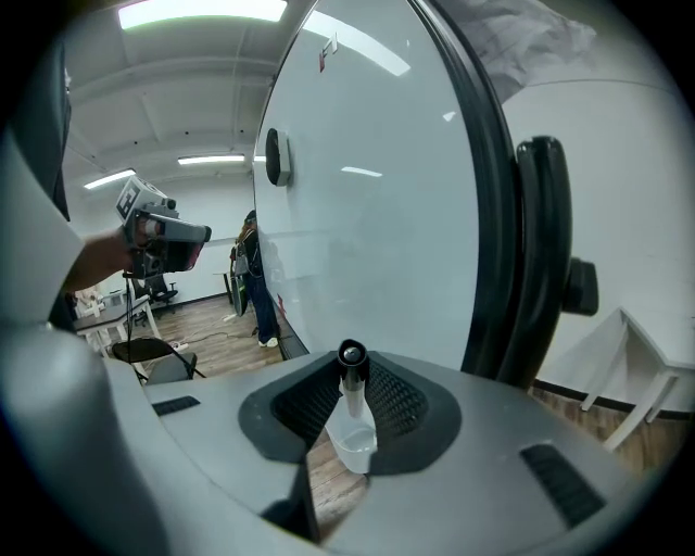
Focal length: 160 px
- distant one of the point at (x=333, y=214), the point at (x=307, y=311): the point at (x=307, y=311)
- depth order the point at (x=482, y=275) vs the point at (x=352, y=185) - farther: the point at (x=352, y=185)
- the point at (x=425, y=262) or the point at (x=302, y=228) in front: the point at (x=425, y=262)
